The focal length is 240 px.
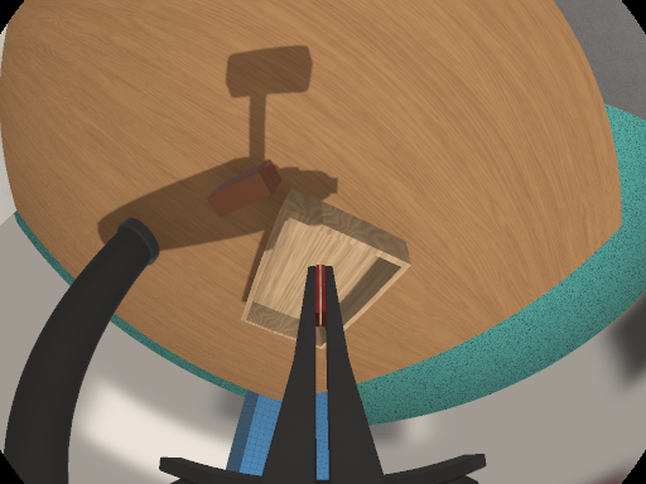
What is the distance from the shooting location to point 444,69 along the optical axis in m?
0.151

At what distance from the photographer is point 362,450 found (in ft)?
0.174

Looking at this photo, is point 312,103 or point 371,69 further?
point 312,103

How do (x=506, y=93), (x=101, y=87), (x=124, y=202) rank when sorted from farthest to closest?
(x=124, y=202), (x=101, y=87), (x=506, y=93)

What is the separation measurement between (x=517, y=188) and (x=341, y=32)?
24.1 centimetres

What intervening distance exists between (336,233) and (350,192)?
0.048m

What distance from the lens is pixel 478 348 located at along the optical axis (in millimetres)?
1753

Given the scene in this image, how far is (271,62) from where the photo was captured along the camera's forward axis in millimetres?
167

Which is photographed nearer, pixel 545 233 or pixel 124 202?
pixel 545 233

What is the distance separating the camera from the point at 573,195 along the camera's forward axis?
185mm

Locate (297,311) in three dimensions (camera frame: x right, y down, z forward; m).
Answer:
(-0.042, 0.113, 0.372)

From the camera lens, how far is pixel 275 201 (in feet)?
0.839

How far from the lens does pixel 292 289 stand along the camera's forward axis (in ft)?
1.110

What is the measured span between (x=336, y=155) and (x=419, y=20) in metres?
0.153

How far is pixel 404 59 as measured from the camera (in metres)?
0.153

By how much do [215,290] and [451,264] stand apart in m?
0.368

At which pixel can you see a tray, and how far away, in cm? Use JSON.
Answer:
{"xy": [318, 247], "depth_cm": 28.5}

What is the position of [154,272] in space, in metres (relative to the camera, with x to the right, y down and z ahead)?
(-0.324, 0.059, 0.379)
